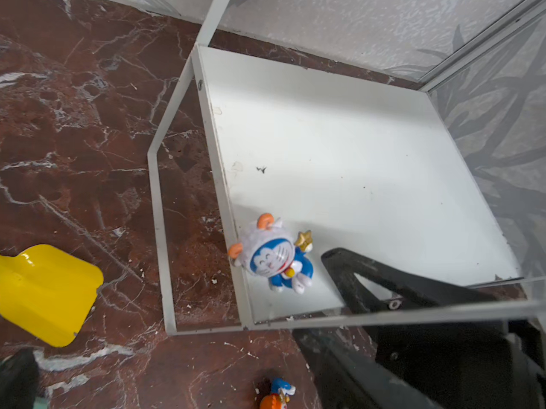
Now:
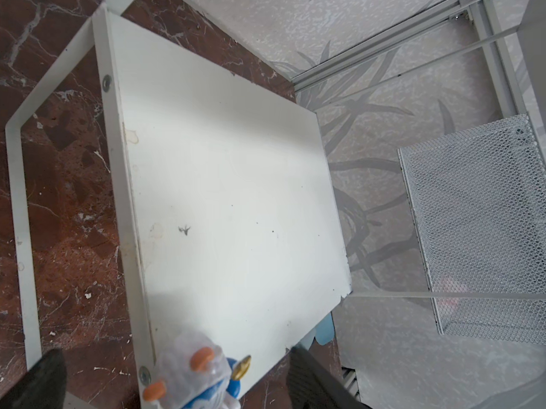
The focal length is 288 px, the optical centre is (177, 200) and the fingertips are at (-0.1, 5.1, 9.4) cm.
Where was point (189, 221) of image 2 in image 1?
[266, 164]
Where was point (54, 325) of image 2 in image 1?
[190, 300]
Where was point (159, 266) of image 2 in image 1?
[240, 187]
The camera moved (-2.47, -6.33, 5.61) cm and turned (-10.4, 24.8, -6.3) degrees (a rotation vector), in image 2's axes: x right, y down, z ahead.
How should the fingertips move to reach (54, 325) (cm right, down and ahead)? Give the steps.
In image 1: (190, 300)
Lens distortion: small
Corrected for the turn = (190, 300) rotated by (10.4, -24.8, 6.3) degrees = (53, 243)
Shift in y = 243 − 325 = -82 px
Pixels from centre = 243 − 200 = 43 px
Depth = (focal length × move down − pixels from centre × move ahead) ÷ shift = (288 × (-6.33) − 43 × 5.61) ÷ (-82) = (-1823.04 − 241.23) ÷ (-82) = -2064.27 ÷ (-82) = 25.2 cm
Right of the camera ≈ -10.7 cm
Down from the camera ≈ 10.2 cm
Offset = (right, down, depth) − fingertips = (-10.7, 10.2, 25.2) − (-0.1, 5.1, 9.4) = (-10.6, 5.1, 15.8) cm
If I closed now, would that point be between the fingertips? no
